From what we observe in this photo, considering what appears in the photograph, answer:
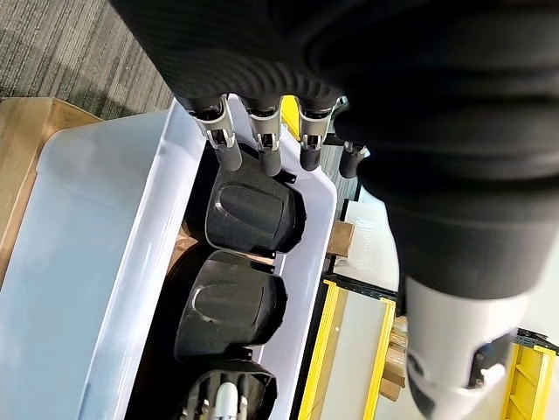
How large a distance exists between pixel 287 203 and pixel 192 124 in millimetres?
269

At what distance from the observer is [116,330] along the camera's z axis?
0.558 feet

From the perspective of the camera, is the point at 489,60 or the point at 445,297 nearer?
the point at 489,60

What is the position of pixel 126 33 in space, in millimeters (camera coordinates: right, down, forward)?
(-292, -351, 498)

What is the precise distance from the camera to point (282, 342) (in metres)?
0.493

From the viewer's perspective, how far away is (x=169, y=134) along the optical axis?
17.6 cm

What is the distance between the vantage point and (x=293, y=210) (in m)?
0.459

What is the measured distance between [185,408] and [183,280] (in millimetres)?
143

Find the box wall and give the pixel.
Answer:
[113,262]

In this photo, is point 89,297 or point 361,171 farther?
point 89,297

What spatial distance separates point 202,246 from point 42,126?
0.232m

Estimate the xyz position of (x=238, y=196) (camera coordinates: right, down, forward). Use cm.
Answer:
(-6.0, -3.7, 33.8)

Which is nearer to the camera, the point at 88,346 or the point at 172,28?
the point at 172,28

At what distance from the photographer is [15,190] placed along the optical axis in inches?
12.11

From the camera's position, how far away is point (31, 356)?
24.7 centimetres

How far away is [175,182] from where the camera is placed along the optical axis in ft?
0.583

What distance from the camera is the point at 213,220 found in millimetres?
304

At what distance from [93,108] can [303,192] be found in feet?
1.290
